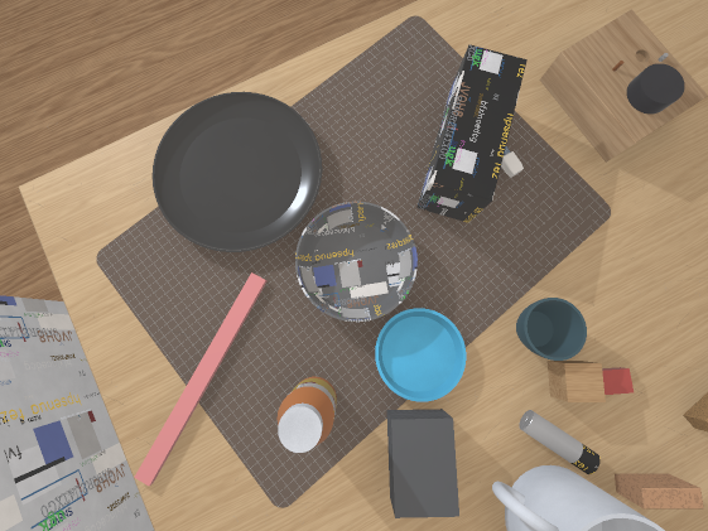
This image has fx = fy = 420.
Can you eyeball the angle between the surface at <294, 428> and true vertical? about 90°
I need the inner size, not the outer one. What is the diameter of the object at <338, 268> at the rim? about 113 mm
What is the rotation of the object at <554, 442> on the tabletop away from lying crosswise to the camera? about 33°
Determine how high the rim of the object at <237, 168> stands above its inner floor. about 13 mm
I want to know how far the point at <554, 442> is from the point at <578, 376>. about 64 mm
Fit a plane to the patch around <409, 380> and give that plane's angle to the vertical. about 90°
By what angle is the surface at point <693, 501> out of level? about 1°
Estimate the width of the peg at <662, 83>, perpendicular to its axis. about 42 mm
